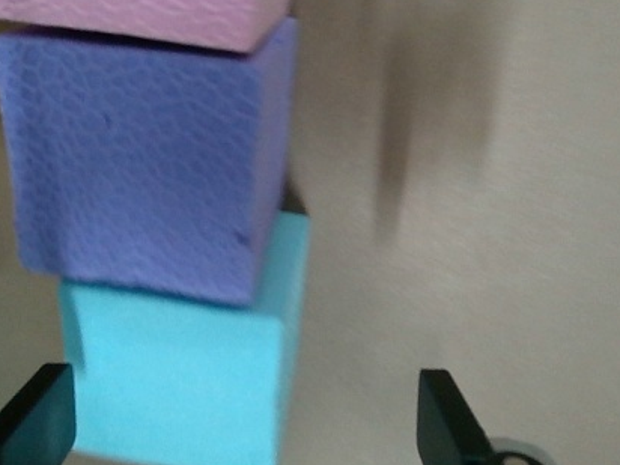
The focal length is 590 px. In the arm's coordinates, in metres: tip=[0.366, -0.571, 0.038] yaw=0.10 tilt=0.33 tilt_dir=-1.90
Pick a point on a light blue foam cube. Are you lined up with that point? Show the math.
Light blue foam cube: at (182, 375)
Going straight down, the gripper lands at: (248, 398)
Error right in the picture ~ -0.016 m
Error up in the picture ~ 0.012 m
Picture right, in the arm's axes = (cos(yaw), sin(yaw)) = (cos(0.10), sin(0.10)) = (0.995, 0.100)
Picture up, in the arm's axes = (-sin(yaw), cos(yaw)) = (-0.100, 0.995)
Move = error right * picture right + error up * picture up = -0.016 * (0.995, 0.100) + 0.012 * (-0.100, 0.995) = (-0.017, 0.010) m
Target = tip + move = (0.366, -0.571) + (-0.017, 0.010) = (0.349, -0.561) m
Length of the move = sqrt((-0.017)**2 + 0.010**2) = 0.01972 m
Lined up (within 0.02 m)? 0.01972 < 0.02, so yes
